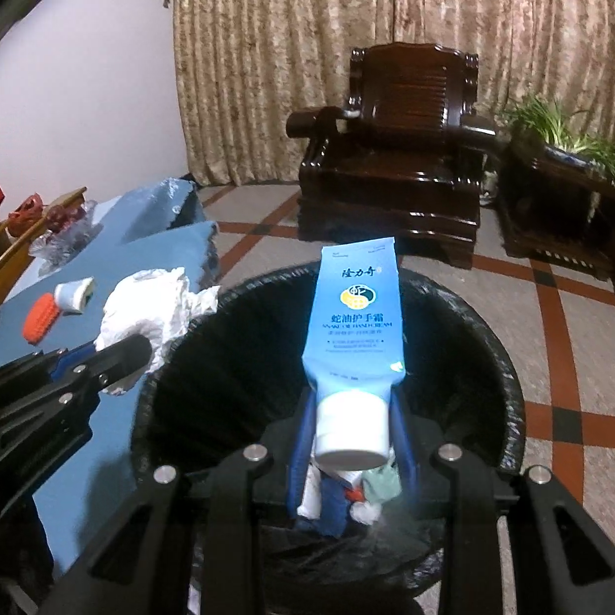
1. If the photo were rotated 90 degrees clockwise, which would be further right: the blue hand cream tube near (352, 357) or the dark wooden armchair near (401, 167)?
the dark wooden armchair
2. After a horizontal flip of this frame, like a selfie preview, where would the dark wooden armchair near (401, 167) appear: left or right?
left
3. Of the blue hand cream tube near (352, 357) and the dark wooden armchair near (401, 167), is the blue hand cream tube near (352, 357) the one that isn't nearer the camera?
no
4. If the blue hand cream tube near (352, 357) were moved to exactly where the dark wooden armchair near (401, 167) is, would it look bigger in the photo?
no
